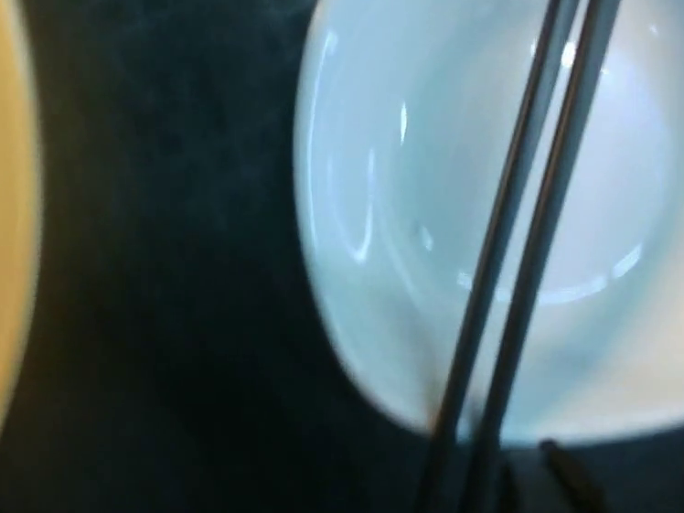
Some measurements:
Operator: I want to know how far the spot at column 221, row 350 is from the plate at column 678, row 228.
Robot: Approximately 13.0 cm
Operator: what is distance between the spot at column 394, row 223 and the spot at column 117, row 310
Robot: Approximately 7.9 cm
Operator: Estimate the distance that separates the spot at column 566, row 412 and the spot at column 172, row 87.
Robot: Approximately 13.5 cm
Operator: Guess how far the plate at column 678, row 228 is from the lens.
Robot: Approximately 23.3 cm
